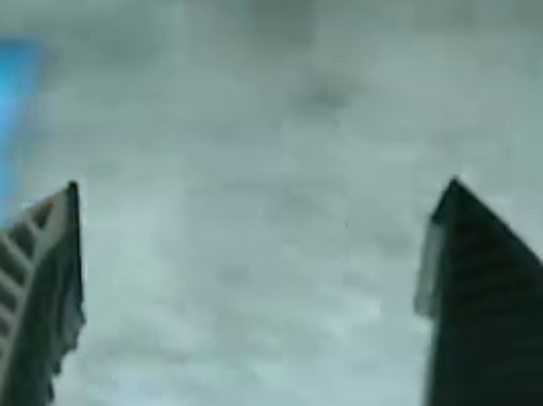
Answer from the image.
Operator: Okay, the spot at (417, 360) versus the spot at (483, 5): which one's closer to the camera?
Robot: the spot at (483, 5)
Operator: Okay, the spot at (240, 145) versus the spot at (328, 390): which one's closer to the camera?
Robot: the spot at (240, 145)
Operator: Estimate the camera's range to the spot at (169, 333). Measure in cm. No need to be exact. Say it as you would aloud.
Robot: eighteen centimetres
Operator: The spot at (344, 120) is how far from the camera (cm)? No need to be exact. Say it as you would aloud.
Robot: sixteen centimetres
Operator: What depth does the camera see the spot at (123, 167) at (cm)? No need to be exact. Say it as you would aloud.
Robot: sixteen centimetres
Operator: The spot at (123, 167) to the spot at (483, 5), how far (cm)? No need to be exact. Say it as you would aloud.
Robot: seven centimetres
